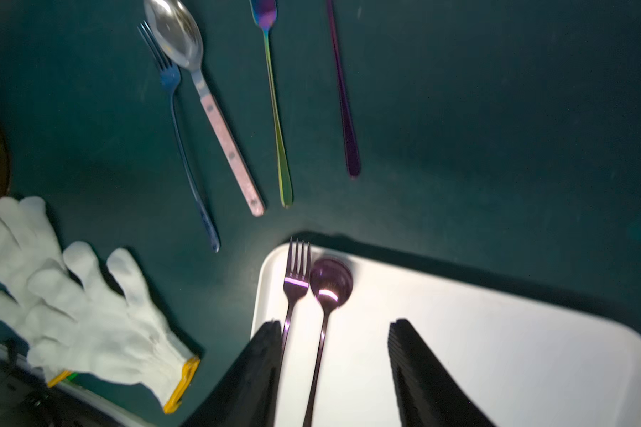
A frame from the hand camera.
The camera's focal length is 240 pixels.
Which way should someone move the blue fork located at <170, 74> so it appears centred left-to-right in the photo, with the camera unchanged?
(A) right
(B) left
A

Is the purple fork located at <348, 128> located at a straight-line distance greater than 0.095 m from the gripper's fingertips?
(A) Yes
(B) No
A

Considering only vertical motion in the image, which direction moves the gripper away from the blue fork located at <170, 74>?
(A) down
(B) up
A

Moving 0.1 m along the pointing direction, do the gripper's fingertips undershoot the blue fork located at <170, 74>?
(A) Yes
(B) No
A

